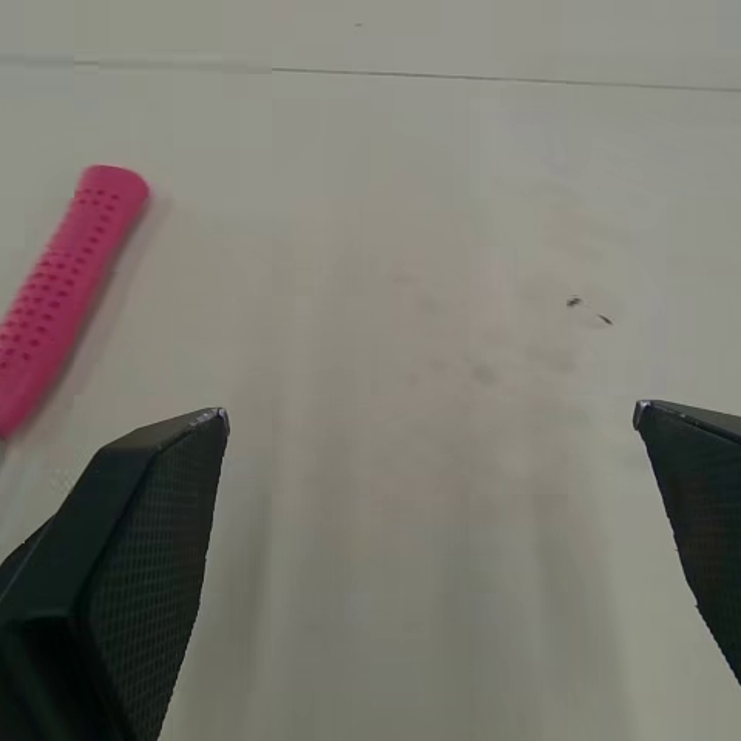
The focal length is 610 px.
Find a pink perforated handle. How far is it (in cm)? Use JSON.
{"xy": [28, 348], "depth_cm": 17.9}
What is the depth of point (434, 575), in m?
0.153
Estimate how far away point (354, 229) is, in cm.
21.6
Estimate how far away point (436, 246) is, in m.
0.212
